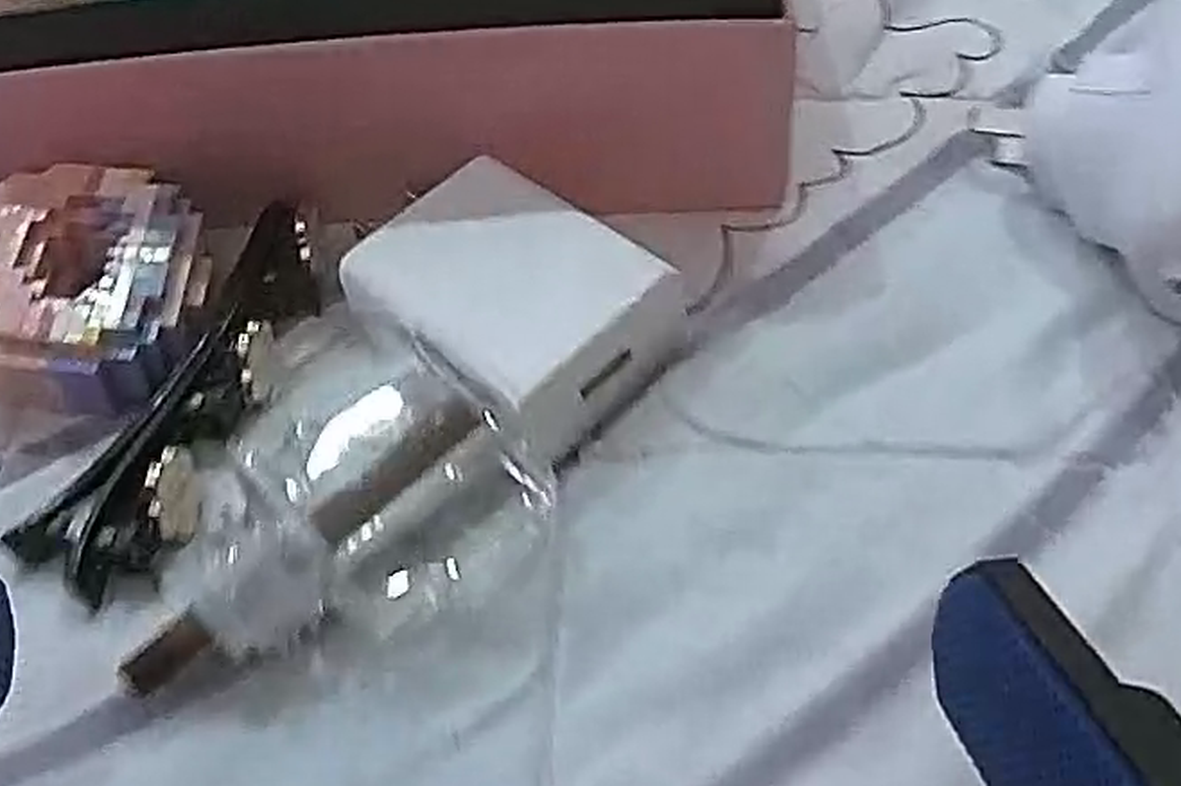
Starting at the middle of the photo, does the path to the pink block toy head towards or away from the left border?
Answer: towards
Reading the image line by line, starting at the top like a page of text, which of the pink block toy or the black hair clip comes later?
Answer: the black hair clip
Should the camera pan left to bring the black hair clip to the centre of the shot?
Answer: yes
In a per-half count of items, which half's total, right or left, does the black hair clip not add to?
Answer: right
